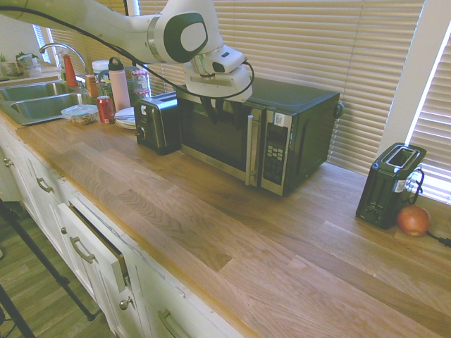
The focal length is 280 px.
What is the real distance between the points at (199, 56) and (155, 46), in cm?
11.2
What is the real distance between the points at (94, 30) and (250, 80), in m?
0.33
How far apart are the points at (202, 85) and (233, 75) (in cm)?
12.5
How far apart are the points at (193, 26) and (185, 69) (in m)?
0.19
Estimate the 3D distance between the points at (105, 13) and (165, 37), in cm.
12.0
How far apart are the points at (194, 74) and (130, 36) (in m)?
0.18
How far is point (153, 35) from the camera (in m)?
0.52
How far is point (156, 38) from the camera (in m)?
0.52
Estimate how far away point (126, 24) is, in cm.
55.8
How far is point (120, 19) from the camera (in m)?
0.55
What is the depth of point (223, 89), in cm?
66.9
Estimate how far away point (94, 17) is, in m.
0.50
